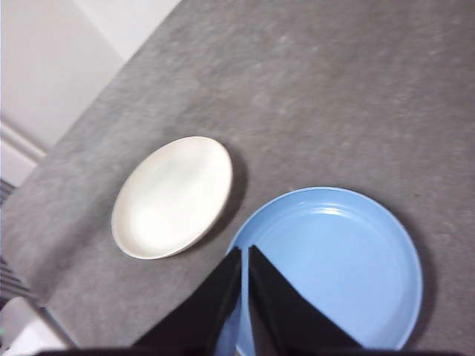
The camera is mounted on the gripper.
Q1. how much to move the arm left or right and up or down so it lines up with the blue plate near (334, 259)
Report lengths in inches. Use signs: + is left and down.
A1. -3.7, 5.4

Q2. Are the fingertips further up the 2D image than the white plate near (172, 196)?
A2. no

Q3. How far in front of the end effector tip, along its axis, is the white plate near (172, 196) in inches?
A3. 14.0

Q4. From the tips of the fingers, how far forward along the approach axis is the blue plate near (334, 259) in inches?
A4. 7.6

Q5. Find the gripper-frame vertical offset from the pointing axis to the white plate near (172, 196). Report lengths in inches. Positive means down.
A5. 5.5

